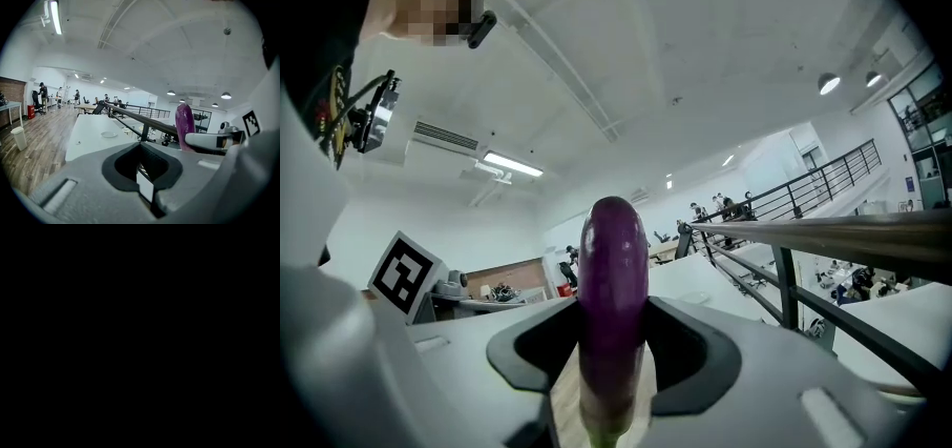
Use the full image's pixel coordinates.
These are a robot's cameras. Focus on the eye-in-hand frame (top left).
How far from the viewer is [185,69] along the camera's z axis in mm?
3035

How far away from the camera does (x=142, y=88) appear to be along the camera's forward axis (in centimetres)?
448.1

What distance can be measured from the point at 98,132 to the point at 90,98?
7914 mm

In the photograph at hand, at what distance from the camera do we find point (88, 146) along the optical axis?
419mm

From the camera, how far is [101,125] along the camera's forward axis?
87.1 cm

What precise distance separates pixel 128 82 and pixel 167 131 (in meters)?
3.80

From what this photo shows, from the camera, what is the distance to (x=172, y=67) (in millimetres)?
3195

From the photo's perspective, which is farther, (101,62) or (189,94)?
(189,94)

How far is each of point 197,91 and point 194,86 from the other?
116.5 centimetres

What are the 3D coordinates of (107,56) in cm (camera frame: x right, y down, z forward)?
(-152.8, -262.9, 237.3)

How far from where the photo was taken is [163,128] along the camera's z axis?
569 millimetres

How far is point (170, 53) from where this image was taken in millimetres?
2269

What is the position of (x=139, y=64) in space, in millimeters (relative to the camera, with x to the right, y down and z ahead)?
(-59, -2786, 3387)

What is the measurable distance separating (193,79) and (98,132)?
5.76 metres

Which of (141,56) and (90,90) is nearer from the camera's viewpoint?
(141,56)

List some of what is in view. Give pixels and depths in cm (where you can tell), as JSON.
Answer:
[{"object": "eggplant", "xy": [185, 126]}, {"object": "plate", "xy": [108, 135], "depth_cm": 66.9}]

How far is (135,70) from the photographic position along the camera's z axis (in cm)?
352.6
